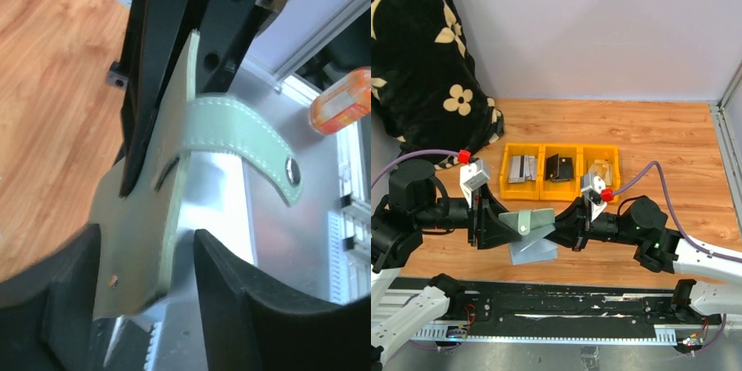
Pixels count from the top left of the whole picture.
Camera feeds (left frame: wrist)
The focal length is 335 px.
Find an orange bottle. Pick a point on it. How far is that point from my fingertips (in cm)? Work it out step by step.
Where the fingertips would meet: pixel (147, 230), depth ~ 14.9 cm
Orange bottle: pixel (357, 96), depth ~ 72.5 cm
Forward = object depth - fingertip depth = 72.5 - 14.9 = 57.6 cm
Right of the fingertips ~ 45.9 cm
Down from the fingertips ~ -22.0 cm
Distance = sqrt(forward**2 + right**2 + down**2) = sqrt(57.6**2 + 45.9**2 + (-22.0)**2) = 76.9 cm
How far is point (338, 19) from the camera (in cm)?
69.5
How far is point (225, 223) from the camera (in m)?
0.164
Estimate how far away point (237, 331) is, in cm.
7.3
